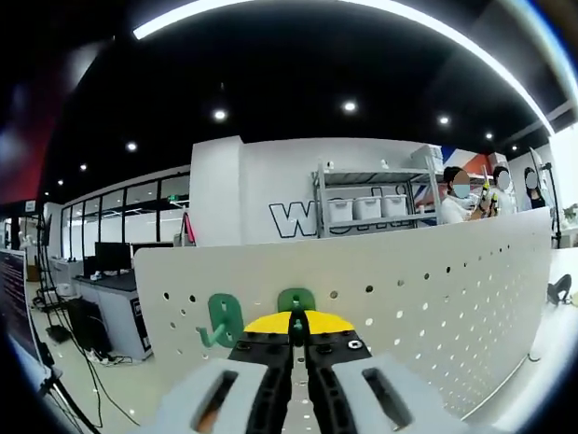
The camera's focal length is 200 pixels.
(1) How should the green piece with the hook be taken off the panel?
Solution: Grip it firmly and ease it off gently.
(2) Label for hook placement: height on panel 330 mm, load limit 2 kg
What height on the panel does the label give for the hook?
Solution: The label gives a height of 330 mm.
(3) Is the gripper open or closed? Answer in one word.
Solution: Closed
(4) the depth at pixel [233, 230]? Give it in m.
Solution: 2.30
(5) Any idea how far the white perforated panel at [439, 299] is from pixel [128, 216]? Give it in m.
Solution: 4.58
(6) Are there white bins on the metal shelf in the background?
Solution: Yes, there are white bins on the metal shelf.
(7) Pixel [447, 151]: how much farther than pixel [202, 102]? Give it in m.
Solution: 0.39
